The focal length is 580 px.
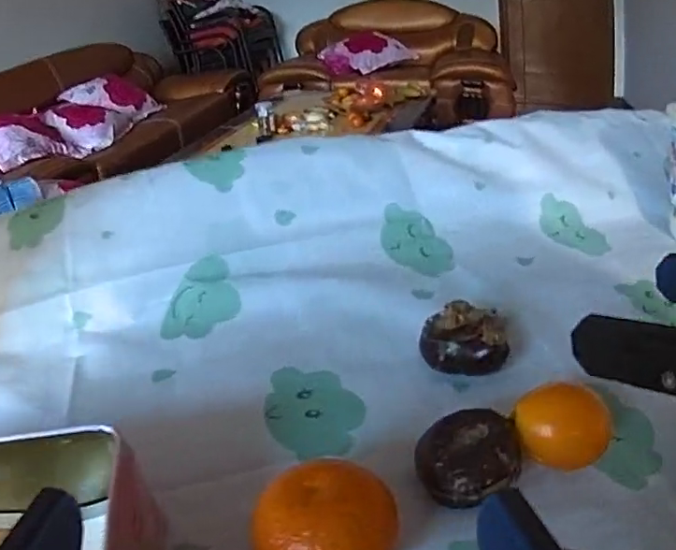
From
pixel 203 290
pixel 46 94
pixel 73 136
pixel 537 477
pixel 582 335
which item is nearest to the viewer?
pixel 582 335

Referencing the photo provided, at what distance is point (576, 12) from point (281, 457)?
443.3 cm

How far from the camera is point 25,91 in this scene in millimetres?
2525

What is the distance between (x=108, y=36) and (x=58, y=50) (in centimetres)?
53.7

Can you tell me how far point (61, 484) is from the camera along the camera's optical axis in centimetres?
19.2

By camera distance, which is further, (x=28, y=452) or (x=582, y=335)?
(x=28, y=452)

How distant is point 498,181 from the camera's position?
0.41 m

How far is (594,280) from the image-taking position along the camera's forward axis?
334 millimetres

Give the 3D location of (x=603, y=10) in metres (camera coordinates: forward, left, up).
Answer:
(3.642, -2.014, 2.014)

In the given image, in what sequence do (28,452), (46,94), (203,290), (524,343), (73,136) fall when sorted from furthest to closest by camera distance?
(46,94) → (73,136) → (203,290) → (524,343) → (28,452)

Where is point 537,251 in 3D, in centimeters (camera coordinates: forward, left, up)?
(37.5, -13.6, 1.8)

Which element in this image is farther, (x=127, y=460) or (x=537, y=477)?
(x=537, y=477)

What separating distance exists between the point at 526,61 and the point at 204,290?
13.928ft

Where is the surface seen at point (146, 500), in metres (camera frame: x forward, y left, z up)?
(0.183, 0.067, -0.079)

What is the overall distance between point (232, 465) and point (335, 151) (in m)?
0.25

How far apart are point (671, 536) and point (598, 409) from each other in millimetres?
58

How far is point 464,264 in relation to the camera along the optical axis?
14.31 inches

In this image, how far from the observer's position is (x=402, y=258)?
37.3cm

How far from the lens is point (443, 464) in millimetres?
194

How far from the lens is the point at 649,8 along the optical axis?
3.15m

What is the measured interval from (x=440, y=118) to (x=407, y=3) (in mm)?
1102

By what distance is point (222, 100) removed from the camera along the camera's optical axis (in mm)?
3179

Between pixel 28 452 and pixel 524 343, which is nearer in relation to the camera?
pixel 28 452
